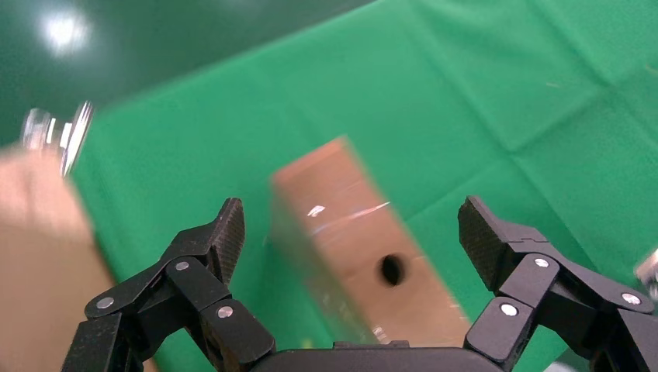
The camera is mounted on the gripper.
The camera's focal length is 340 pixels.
From the lens, point (88, 118) is about 0.424 metres away.
The depth of point (154, 125) is 0.437 metres.
Comparing point (170, 228) and point (439, 195), the more distant object is point (439, 195).
A string stretched from point (154, 125) to point (300, 86) would measure 0.204 metres.
The camera is separated from point (472, 287) by 0.461 metres.
The photo places point (300, 86) at a depth of 0.487 metres.
The photo places point (365, 52) at a depth of 0.522 metres.
